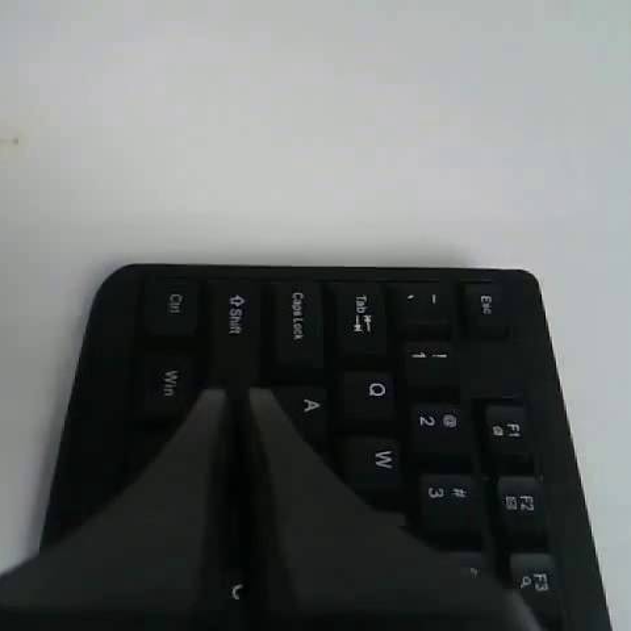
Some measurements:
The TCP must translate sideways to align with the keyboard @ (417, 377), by 53 mm right.
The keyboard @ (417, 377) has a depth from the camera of 187 mm.
